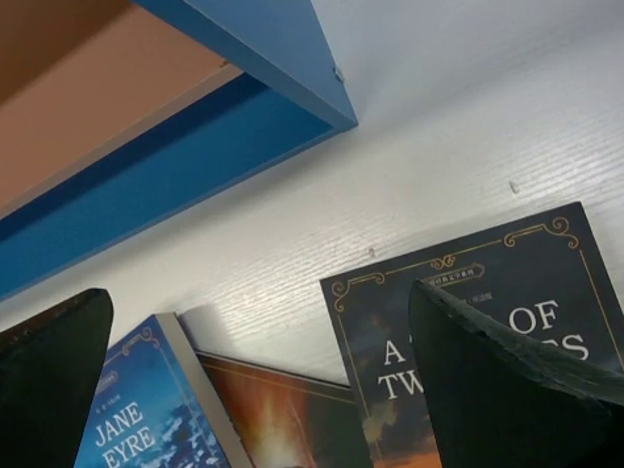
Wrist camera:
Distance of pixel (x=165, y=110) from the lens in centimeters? 23.7
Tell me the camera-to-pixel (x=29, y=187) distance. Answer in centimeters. 26.6
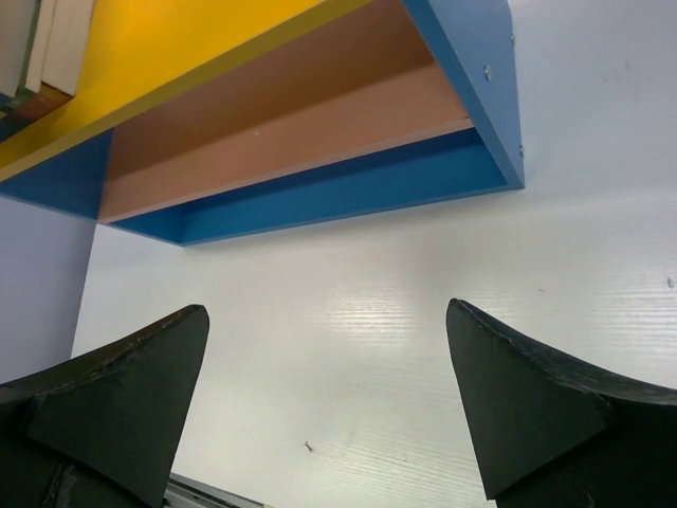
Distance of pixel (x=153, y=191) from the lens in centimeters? 48.0
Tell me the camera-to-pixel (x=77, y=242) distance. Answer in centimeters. 83.4
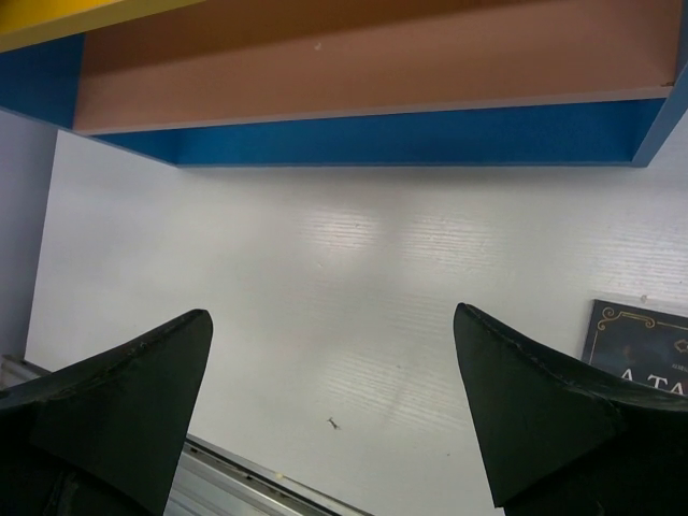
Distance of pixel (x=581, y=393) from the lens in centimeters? 7.0
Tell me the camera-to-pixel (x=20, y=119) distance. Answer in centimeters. 66.2
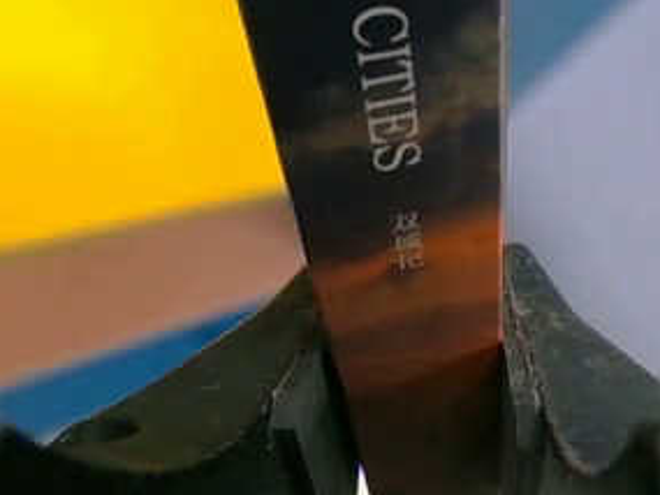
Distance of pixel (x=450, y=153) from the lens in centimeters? 7.7
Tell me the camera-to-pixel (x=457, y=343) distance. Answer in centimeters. 10.1
